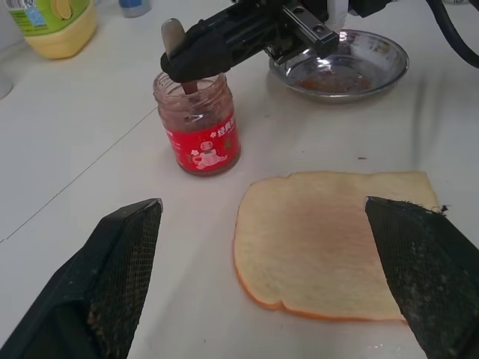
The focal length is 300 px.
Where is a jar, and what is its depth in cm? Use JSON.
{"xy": [198, 120], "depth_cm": 20.5}
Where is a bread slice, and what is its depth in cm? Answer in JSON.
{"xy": [307, 258], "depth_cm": 18.0}
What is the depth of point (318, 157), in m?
0.250
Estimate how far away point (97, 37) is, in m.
0.500
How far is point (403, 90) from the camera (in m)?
0.297
